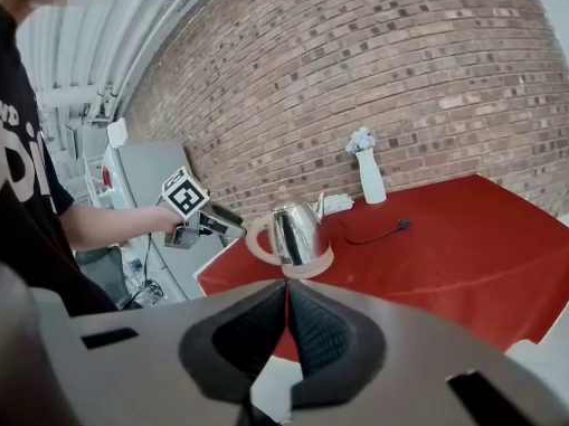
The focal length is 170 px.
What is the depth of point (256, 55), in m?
0.803
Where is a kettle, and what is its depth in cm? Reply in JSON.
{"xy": [300, 244], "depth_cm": 42.1}
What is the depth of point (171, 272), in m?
0.947
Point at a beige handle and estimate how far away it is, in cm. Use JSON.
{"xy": [253, 232], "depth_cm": 42.6}
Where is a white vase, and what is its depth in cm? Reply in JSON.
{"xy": [371, 182], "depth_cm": 69.3}
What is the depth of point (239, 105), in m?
0.961
